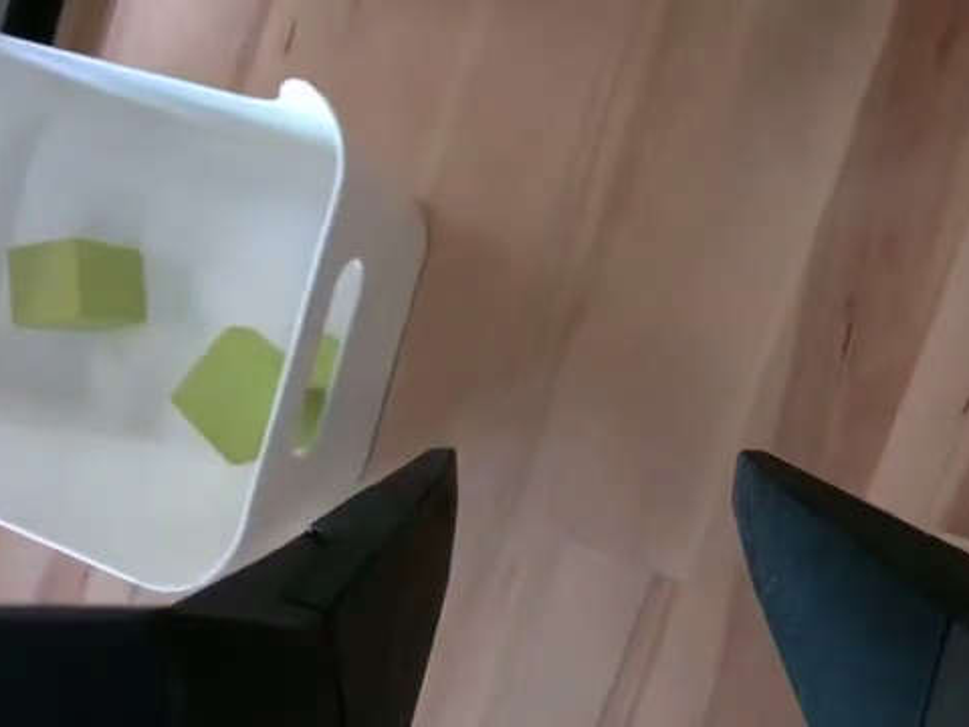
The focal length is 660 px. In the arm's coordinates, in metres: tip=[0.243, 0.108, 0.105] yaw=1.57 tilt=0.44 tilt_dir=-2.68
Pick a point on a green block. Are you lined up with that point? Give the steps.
Green block: at (73, 275)
Where the gripper would land: (648, 438)
Gap right in the image ≈ -0.202 m
Gap up in the image ≈ 0.058 m
Image right, in the arm's axes = (cos(yaw), sin(yaw)) = (cos(1.57), sin(1.57)) = (0.001, 1.000)
Image up, in the arm's axes = (-sin(yaw), cos(yaw)) = (-1.000, 0.001)
Move = gap right · image right + gap up · image up = -0.202 · (0.001, 1.000) + 0.058 · (-1.000, 0.001) = (-0.058, -0.202) m
Target = tip + move = (0.243, 0.108) + (-0.058, -0.202) = (0.185, -0.094) m
Distance to move = √((-0.058)² + (-0.202)²) = 0.210 m
Lined up (within 0.02 m)? 0.210 ≥ 0.02, so no
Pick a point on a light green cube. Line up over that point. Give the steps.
Light green cube: at (223, 396)
Where the gripper would land: (648, 438)
Gap right in the image ≈ -0.158 m
Gap up in the image ≈ 0.014 m
Image right, in the arm's axes = (cos(yaw), sin(yaw)) = (cos(1.57), sin(1.57)) = (0.001, 1.000)
Image up, in the arm's axes = (-sin(yaw), cos(yaw)) = (-1.000, 0.001)
Move = gap right · image right + gap up · image up = -0.158 · (0.001, 1.000) + 0.014 · (-1.000, 0.001) = (-0.014, -0.158) m
Target = tip + move = (0.243, 0.108) + (-0.014, -0.158) = (0.229, -0.050) m
Distance to move = √((-0.014)² + (-0.158)²) = 0.159 m
Lined up before the move (within 0.02 m)? 0.159 ≥ 0.02, so no
